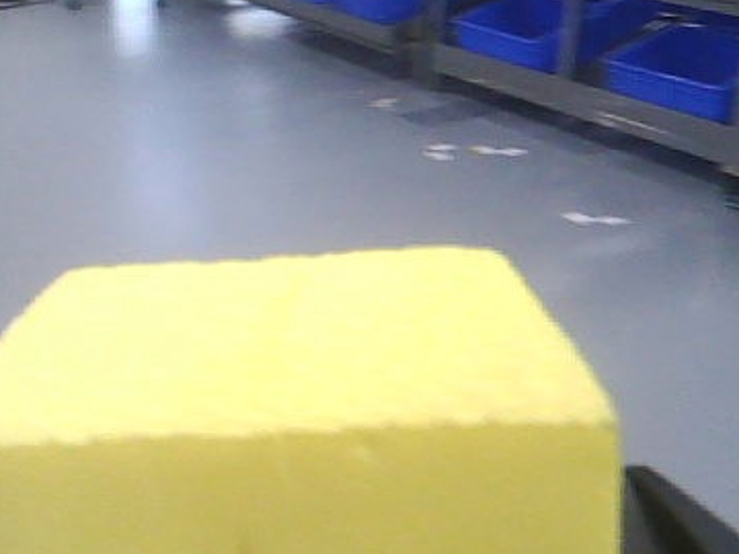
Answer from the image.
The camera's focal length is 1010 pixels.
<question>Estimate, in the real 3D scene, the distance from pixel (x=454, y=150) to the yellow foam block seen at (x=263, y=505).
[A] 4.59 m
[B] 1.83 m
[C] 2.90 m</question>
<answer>C</answer>
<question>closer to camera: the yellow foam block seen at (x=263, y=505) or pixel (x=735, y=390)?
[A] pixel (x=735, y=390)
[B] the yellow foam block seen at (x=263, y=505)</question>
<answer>B</answer>
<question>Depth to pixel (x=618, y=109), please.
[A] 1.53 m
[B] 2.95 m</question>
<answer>B</answer>
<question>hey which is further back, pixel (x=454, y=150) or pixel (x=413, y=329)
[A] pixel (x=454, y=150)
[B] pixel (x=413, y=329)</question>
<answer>A</answer>
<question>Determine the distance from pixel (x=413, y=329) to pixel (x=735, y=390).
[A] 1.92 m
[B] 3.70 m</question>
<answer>A</answer>
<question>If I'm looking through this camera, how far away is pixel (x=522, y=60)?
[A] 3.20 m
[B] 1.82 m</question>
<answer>A</answer>
